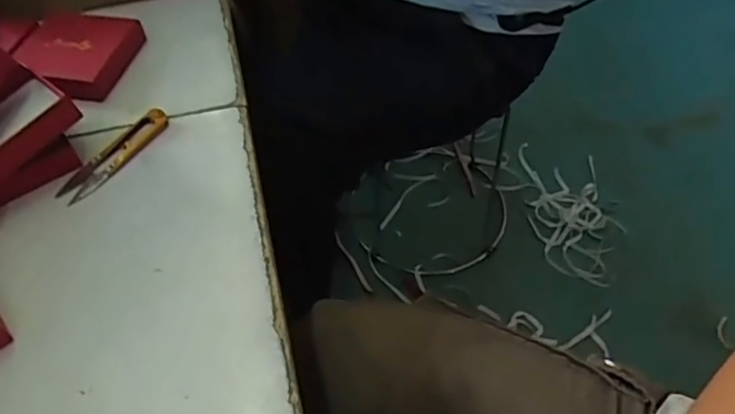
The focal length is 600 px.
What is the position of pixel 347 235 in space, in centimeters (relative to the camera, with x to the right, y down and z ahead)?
(-4.4, 6.3, 130.1)

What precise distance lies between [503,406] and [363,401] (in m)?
0.098

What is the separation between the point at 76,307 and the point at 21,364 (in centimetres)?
4.4

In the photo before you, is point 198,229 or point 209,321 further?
point 198,229

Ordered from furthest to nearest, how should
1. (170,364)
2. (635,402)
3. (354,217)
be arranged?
(354,217)
(635,402)
(170,364)

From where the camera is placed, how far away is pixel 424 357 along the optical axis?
44.2cm

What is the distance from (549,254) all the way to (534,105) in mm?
384

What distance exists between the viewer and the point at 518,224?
54.16 inches

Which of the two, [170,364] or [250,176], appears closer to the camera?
[170,364]

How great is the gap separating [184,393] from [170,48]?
1.093 ft

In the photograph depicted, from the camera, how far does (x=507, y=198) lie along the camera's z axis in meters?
1.411

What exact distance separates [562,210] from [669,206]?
0.410 m

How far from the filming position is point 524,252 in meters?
1.325

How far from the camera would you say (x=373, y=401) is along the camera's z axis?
0.429m

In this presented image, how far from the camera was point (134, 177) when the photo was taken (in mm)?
453

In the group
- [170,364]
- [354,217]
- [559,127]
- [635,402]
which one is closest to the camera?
[170,364]

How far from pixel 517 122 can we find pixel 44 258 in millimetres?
1239

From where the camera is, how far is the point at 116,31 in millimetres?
535

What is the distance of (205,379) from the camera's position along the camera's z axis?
35.2 centimetres

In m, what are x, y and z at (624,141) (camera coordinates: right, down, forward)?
(0.671, -0.172, 1.570)

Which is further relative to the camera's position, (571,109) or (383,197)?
(571,109)

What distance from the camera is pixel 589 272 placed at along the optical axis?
1.288 metres

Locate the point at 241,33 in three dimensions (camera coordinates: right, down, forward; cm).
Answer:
(-21.9, -30.2, 104.8)
